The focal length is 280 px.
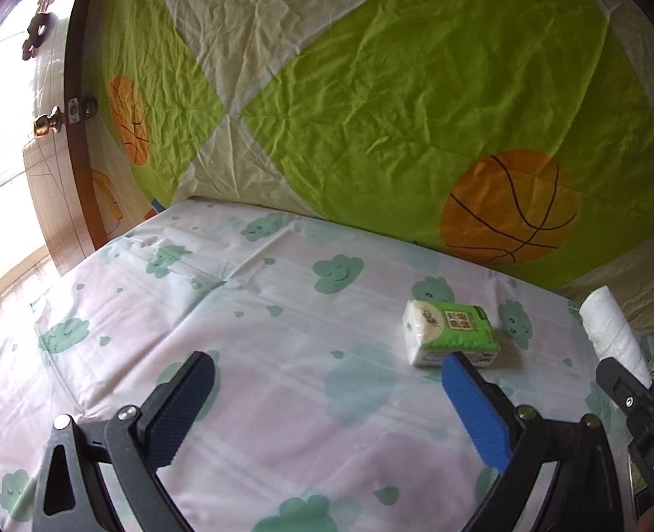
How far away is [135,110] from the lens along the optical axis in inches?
12.11

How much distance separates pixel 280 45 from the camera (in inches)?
8.10

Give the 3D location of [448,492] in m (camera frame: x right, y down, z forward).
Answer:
(0.069, 0.127, 0.104)

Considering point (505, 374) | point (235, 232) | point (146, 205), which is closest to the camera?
point (505, 374)

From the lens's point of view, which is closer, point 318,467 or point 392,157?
point 318,467

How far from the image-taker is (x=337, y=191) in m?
0.291

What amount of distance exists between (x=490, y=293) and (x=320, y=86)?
0.894 ft

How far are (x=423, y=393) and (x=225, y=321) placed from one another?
0.156 meters

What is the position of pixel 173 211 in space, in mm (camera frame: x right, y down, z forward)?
(-235, -86, 367)

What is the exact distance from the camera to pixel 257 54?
0.218 meters

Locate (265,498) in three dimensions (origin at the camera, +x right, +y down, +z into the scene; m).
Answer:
(-0.032, 0.120, 0.102)

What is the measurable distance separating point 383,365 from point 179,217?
0.331 m

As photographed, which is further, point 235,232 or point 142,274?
point 235,232

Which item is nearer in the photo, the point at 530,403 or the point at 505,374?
the point at 530,403

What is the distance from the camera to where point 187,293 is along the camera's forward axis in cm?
22.5

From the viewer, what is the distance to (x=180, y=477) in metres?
0.101

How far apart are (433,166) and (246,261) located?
8.10 inches

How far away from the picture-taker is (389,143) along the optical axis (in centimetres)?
23.5

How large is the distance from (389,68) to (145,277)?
30.7 cm

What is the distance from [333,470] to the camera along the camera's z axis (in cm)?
11.9

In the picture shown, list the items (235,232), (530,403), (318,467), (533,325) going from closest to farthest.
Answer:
(318,467)
(530,403)
(533,325)
(235,232)

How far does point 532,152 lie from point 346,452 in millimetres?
276

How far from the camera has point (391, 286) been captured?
0.257 metres
